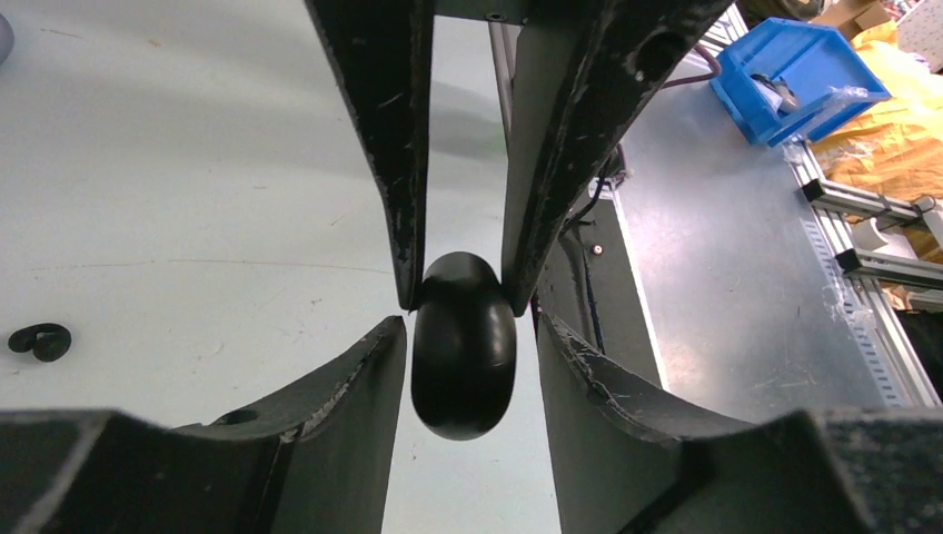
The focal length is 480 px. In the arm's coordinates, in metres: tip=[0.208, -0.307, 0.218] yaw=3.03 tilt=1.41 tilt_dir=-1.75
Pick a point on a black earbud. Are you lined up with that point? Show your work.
Black earbud: pixel (43, 338)
Spot straight below the gripper: (469, 328)
Offset right in the picture ≈ -0.187 m
Offset up in the picture ≈ 0.043 m, after correcting for the viewing angle (in raw pixels, the point is below the landing spot)
Picture right, in the arm's axes = (cos(yaw), sin(yaw)) = (cos(3.03), sin(3.03)) = (-0.994, 0.111)
Picture up, in the arm's axes = (-sin(yaw), cos(yaw)) = (-0.111, -0.994)
Move = offset right · picture right + offset up · picture up = -0.187 · (-0.994, 0.111) + 0.043 · (-0.111, -0.994) = (0.181, -0.063) m
New position = tip + move = (0.208, -0.307) + (0.181, -0.063) = (0.389, -0.370) m
Length of the move = √(0.181² + (-0.063)²) = 0.192 m
Lined up (within 0.02 m)? 0.192 ≥ 0.02, so no
